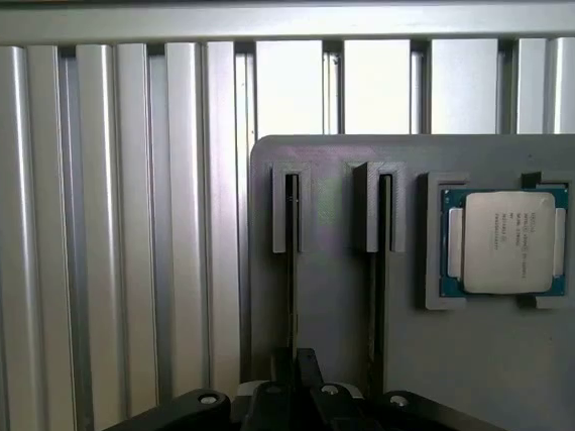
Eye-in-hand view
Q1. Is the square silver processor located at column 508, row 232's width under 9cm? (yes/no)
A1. yes

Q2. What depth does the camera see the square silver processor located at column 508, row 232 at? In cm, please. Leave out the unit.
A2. 16

